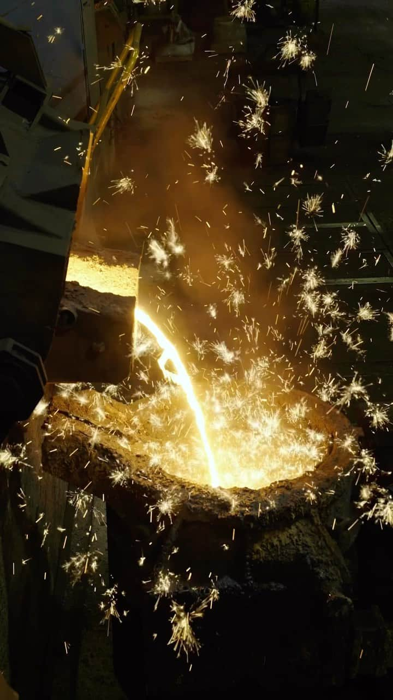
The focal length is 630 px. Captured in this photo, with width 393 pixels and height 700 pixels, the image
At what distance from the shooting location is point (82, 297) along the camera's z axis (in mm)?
1800

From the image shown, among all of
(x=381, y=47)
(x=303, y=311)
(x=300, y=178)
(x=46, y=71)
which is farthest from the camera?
(x=381, y=47)

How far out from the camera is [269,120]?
24.2 ft

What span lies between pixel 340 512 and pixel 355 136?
22.9 ft

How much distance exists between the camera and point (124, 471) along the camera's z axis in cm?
244

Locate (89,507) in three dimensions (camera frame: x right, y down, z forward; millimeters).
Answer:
(-622, 910, 3650)

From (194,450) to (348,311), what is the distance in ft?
8.07

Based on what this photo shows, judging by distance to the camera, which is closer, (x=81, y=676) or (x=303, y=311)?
(x=81, y=676)

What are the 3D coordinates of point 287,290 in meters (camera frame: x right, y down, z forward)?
(0.78, -0.50, 5.36)

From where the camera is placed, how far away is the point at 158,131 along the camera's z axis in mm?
8336

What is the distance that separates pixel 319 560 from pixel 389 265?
12.6 ft

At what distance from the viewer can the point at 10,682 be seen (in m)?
1.98

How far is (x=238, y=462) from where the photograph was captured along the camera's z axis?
3.11m

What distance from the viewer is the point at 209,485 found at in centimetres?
239

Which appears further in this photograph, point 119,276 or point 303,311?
point 303,311

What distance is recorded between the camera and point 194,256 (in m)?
5.79

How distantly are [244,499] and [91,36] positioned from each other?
4.27 meters

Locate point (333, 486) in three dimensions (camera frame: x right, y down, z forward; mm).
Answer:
(534, 532, 2449)

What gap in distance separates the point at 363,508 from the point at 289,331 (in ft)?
7.69

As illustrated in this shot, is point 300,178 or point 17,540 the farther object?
point 300,178

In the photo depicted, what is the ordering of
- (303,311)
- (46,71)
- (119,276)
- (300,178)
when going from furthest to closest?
(300,178), (303,311), (46,71), (119,276)

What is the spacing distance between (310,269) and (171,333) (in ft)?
5.14

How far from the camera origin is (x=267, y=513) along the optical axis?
2297 millimetres
